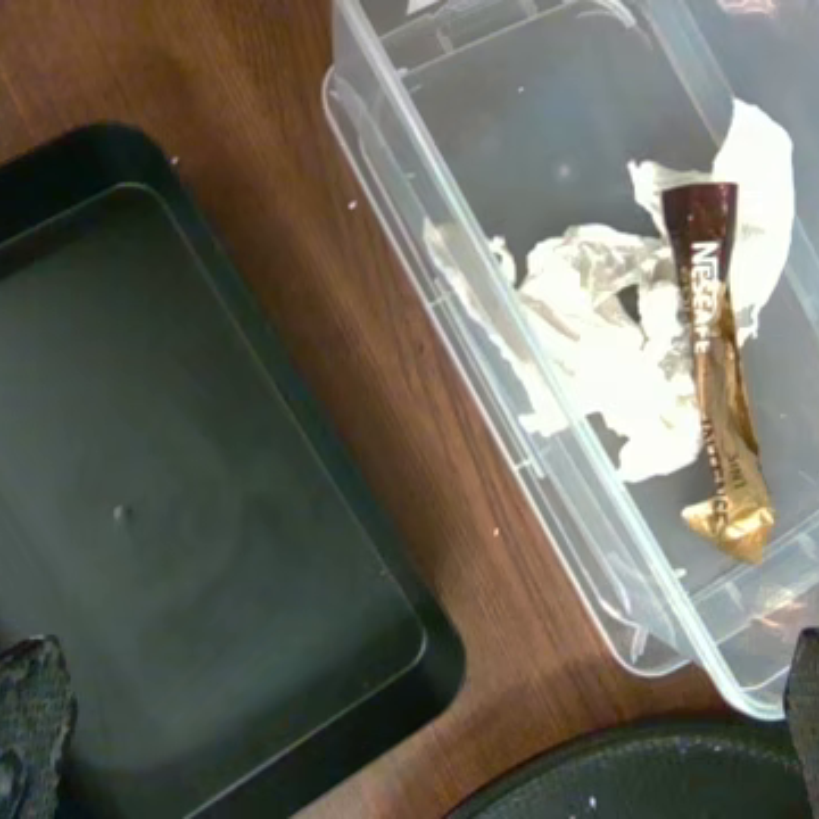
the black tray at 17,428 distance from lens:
30.9 cm
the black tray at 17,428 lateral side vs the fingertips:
left
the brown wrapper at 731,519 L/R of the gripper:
right
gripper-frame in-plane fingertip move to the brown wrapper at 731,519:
13.6 cm to the right, 12.1 cm down
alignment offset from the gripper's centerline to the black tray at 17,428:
17.6 cm to the left, 7.0 cm down
